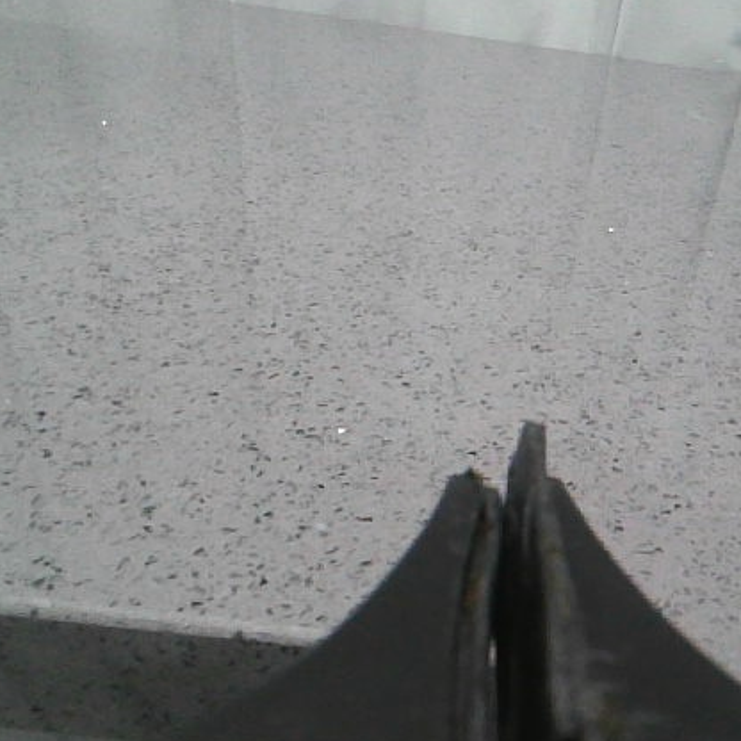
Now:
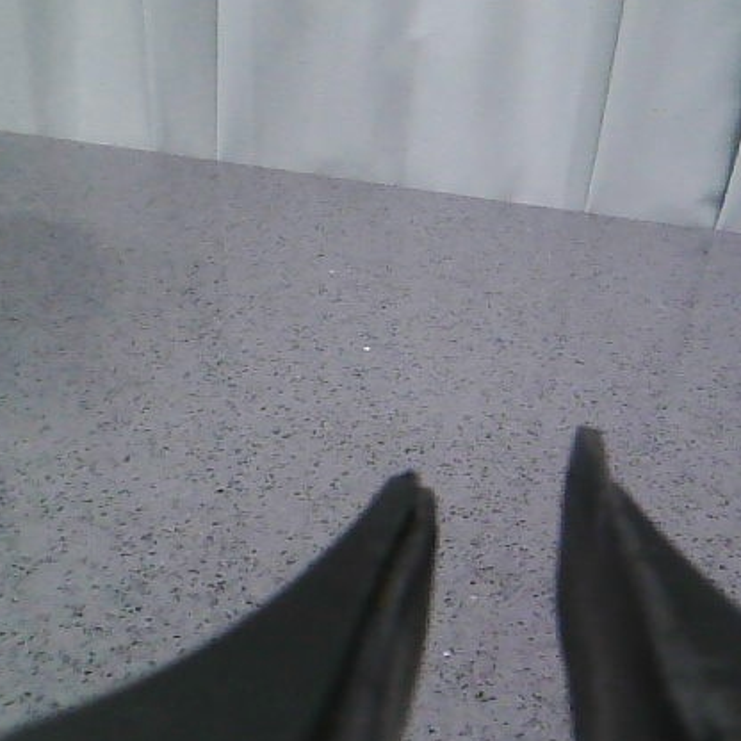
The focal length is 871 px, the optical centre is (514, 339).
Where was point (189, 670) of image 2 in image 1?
on the gripper
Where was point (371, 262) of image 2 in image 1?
[394, 74]
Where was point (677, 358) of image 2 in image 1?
[718, 150]
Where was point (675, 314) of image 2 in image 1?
[712, 123]
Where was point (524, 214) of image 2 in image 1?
[549, 55]
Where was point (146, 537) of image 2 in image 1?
[174, 226]
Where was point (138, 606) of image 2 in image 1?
[167, 268]
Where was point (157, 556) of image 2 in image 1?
[186, 238]
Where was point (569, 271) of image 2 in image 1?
[599, 91]
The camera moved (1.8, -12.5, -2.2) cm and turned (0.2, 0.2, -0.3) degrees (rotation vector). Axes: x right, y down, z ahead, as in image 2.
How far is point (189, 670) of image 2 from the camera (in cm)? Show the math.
In image 1: it moves with the camera, so can't triangulate
Depth by eye ≈ 7.0 cm
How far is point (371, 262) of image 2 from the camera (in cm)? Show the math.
In image 1: (394, 74)
Lens distortion: small
With the camera's turn undone = (394, 74) rotated by (-0.2, -0.2, 0.3) degrees = (392, 77)
Disparity in y = 77 − 262 = -185 px
Pixels from centre = 77 − 339 = -262 px
Depth = (focal length × move down − pixels from centre × move ahead) ÷ disparity = (871 × (-12.5) − (-262) × (-2.2)) ÷ (-185) = (-10887.5 − 576.4) ÷ (-185) = -11463.9 ÷ (-185) = 62.0 cm
